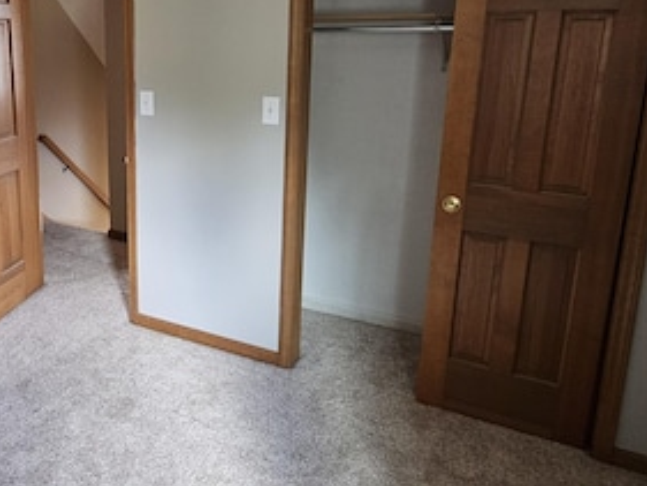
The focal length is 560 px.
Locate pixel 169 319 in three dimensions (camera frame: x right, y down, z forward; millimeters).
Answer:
(-819, 386, 2889)

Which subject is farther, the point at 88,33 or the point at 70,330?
the point at 88,33

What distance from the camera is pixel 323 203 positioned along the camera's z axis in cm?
313

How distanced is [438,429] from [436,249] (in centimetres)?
70

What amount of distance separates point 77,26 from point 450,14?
287 centimetres

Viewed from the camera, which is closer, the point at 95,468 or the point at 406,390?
the point at 95,468

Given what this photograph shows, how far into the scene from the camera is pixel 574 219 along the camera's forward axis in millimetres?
2252

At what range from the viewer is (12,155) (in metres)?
2.74

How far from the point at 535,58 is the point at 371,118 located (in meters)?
0.94

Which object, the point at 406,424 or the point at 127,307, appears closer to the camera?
the point at 406,424

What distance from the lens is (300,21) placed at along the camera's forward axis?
2.23m

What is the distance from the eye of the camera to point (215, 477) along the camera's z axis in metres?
2.07

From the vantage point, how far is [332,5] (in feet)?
9.18

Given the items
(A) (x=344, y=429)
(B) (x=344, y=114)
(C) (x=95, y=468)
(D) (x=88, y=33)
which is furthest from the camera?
(D) (x=88, y=33)

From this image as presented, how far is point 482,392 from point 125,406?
1.43 metres

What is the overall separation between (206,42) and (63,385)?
1653 mm

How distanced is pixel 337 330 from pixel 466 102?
144 centimetres

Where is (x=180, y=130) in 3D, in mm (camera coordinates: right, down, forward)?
(-678, -533, 2522)

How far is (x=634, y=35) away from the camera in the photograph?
2.02 metres

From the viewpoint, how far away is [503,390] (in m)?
2.56

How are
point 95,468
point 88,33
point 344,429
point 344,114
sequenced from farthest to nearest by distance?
point 88,33
point 344,114
point 344,429
point 95,468

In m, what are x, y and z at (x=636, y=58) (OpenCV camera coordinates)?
(0.94, -0.61, 2.03)

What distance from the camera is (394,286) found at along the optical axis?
3187 millimetres
